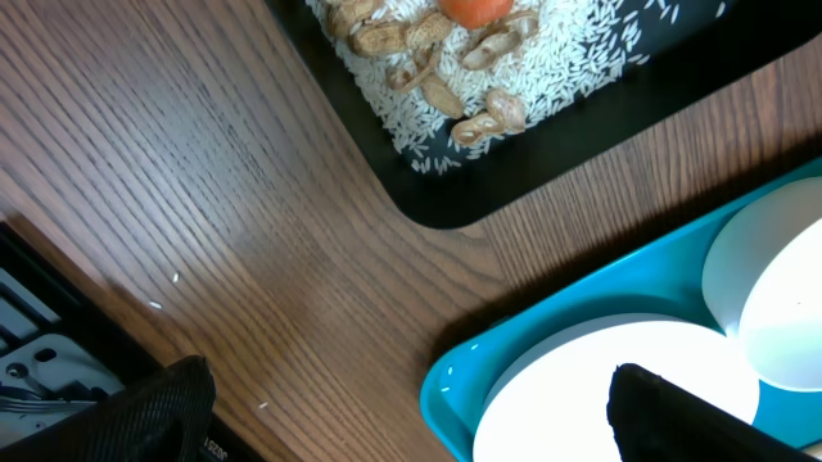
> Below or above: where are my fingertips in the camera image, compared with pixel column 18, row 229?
below
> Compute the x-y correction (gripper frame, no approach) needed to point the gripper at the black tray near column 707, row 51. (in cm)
12 centimeters right / 6 centimeters up
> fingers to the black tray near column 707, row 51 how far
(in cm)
18 centimeters
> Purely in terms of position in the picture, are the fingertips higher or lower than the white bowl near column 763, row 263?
lower
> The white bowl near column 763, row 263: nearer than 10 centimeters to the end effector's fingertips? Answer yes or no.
no
